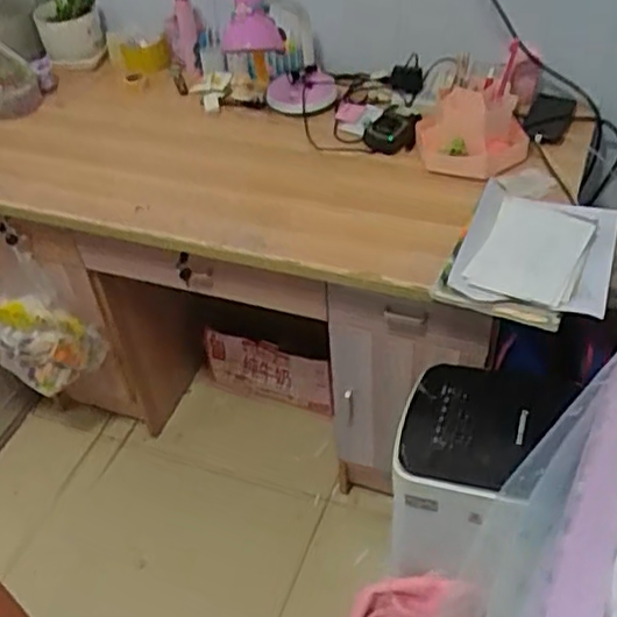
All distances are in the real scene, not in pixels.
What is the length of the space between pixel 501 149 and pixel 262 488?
3.022 feet

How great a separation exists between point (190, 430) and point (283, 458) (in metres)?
0.259

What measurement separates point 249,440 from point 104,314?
488 millimetres

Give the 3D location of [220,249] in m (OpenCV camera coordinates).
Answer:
(-0.141, -0.094, 1.198)

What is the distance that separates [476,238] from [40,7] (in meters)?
1.119

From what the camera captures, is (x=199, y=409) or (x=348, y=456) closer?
(x=348, y=456)

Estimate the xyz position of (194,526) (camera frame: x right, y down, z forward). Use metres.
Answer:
(-0.266, 0.512, 1.707)

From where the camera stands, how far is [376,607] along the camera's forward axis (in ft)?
3.898

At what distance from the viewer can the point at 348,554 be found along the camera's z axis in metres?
1.526

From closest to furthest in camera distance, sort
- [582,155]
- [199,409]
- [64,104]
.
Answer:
[582,155] < [64,104] < [199,409]

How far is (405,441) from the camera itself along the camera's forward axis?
42.53 inches

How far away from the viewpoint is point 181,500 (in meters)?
1.745

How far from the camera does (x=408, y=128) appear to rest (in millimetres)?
1379

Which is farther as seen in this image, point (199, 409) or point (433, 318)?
point (199, 409)

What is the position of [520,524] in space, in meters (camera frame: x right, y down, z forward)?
(0.285, 0.290, 0.982)

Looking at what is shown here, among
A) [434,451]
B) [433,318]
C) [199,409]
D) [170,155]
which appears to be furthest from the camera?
[199,409]

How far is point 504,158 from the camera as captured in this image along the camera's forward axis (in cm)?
130.2

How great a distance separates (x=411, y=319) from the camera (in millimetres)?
1197

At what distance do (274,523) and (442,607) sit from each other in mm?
604

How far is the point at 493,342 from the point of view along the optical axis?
45.78 inches

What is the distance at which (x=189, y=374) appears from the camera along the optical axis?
70.07 inches

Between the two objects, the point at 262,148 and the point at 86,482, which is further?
the point at 86,482

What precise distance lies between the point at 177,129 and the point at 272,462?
779 mm
